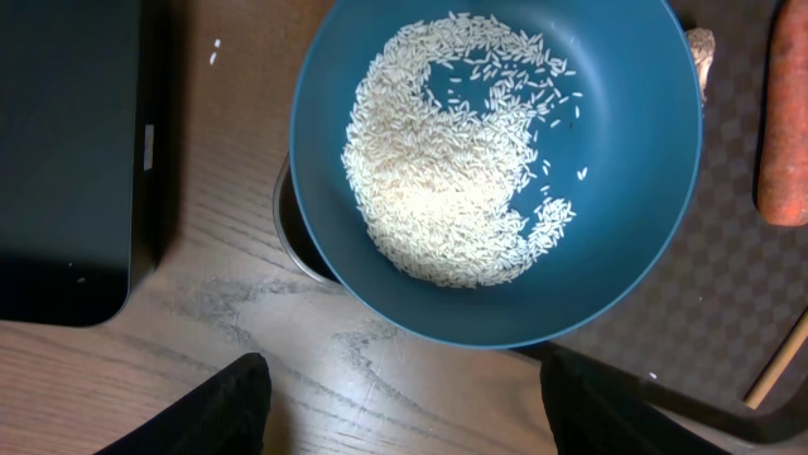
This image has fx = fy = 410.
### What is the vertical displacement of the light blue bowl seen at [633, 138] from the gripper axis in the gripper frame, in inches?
Up: 0.7 inches

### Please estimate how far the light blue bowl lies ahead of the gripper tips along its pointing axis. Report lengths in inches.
6.1 inches

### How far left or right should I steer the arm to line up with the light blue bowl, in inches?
Right: 5.0 inches

